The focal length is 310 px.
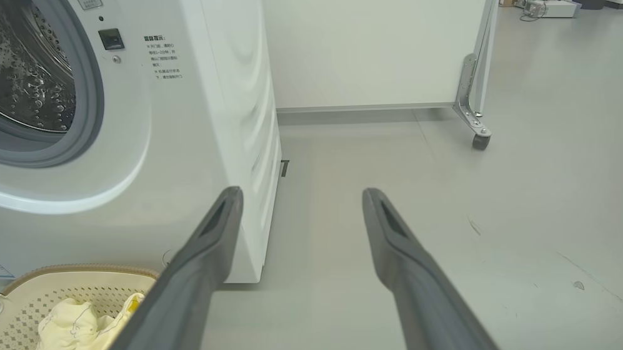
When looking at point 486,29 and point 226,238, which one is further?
point 486,29

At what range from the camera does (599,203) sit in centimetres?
75.6

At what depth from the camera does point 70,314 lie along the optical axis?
0.452 m

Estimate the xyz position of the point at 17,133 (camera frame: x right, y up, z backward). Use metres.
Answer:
(-0.453, 0.065, -0.437)

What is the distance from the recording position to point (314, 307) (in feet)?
1.848

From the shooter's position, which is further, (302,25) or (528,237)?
(302,25)

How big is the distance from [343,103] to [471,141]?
419 mm

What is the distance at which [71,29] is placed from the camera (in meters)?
0.317

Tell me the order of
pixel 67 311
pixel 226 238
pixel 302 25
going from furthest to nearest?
pixel 302 25 > pixel 67 311 > pixel 226 238

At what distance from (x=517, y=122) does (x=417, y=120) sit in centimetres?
32.6

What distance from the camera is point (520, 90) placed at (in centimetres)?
130.9

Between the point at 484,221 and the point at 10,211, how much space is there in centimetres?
92.4

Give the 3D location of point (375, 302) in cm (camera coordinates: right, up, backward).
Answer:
(11.9, -23.7, -57.0)

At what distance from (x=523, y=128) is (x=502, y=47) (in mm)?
972

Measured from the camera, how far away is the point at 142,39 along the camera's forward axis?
310 mm

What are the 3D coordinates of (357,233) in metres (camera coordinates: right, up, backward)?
(0.104, -0.134, -0.711)

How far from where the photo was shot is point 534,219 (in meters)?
0.726

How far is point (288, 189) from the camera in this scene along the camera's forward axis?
85.4 cm

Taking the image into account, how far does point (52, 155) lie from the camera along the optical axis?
0.407 m

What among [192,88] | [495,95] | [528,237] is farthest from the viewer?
[495,95]

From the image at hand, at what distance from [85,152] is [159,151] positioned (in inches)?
4.82

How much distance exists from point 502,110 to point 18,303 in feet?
4.714

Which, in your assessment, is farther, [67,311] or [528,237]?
[528,237]
